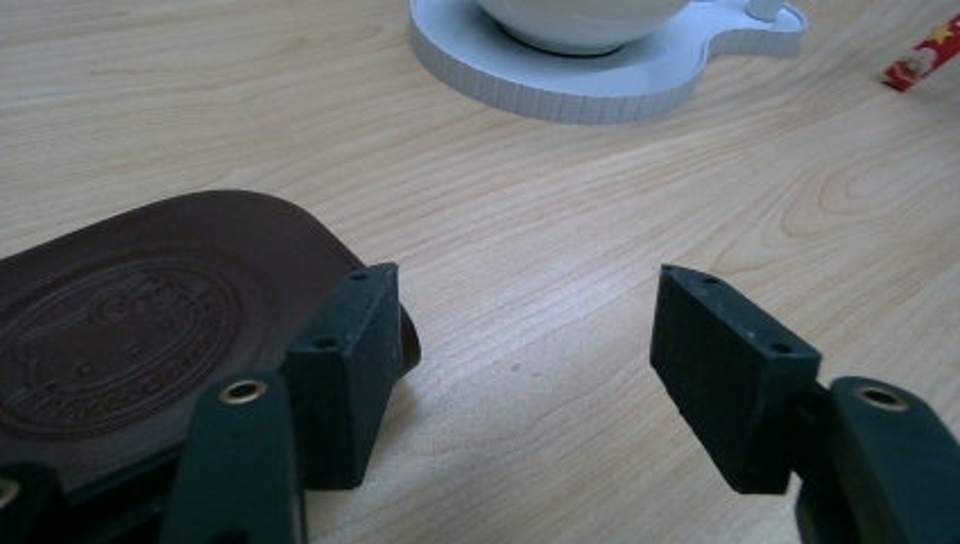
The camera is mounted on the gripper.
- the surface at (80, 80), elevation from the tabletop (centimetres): 0.0
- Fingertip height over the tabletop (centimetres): 4.1
